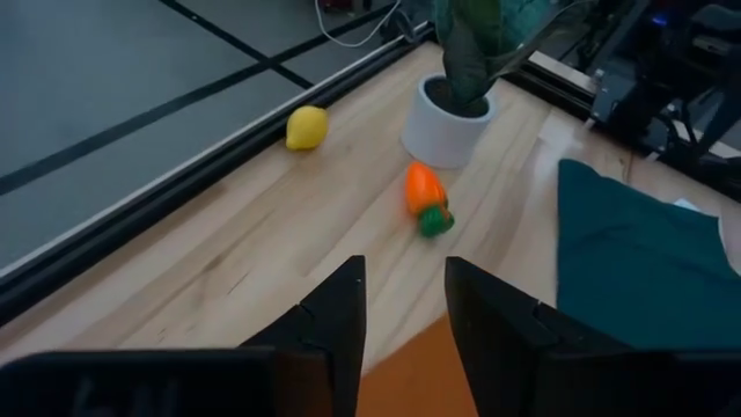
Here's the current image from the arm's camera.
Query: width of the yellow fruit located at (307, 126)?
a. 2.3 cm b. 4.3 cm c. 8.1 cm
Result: b. 4.3 cm
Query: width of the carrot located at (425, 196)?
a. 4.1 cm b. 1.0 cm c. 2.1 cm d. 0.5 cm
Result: a. 4.1 cm
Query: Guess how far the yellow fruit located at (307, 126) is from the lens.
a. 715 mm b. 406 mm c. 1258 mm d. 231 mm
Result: b. 406 mm
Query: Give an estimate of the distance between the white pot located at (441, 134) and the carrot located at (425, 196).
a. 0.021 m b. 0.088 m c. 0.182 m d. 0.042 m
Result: b. 0.088 m
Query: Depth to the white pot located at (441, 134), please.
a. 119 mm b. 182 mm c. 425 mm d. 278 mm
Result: c. 425 mm
